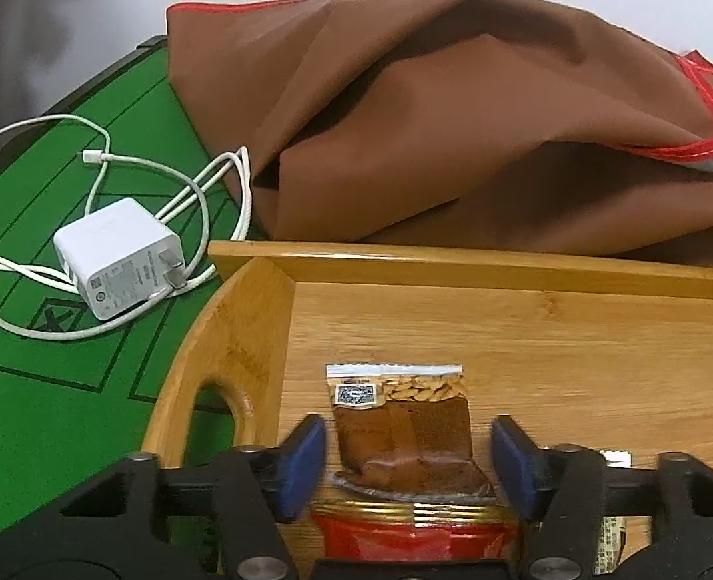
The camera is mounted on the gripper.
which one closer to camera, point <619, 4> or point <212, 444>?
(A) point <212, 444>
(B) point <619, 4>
(A)
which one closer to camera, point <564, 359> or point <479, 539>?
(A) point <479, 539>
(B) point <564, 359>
(A)
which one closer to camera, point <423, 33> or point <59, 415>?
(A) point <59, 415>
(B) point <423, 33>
(A)
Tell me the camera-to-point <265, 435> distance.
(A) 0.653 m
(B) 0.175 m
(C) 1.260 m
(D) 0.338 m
(B)
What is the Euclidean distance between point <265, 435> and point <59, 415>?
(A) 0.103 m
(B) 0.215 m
(A)
